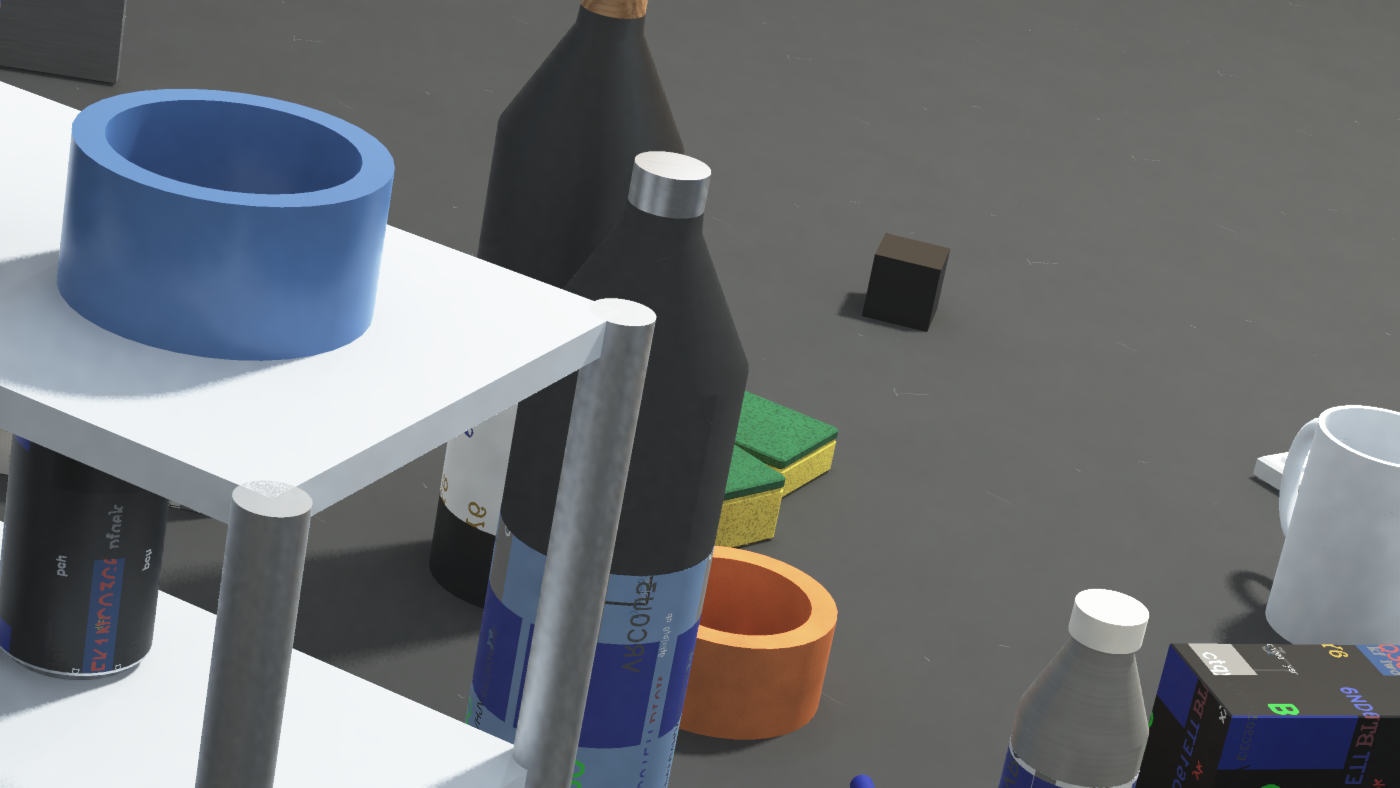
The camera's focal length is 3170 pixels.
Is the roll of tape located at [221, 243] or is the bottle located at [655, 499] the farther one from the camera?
The bottle

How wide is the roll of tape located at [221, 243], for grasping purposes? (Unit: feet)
About 0.3 feet

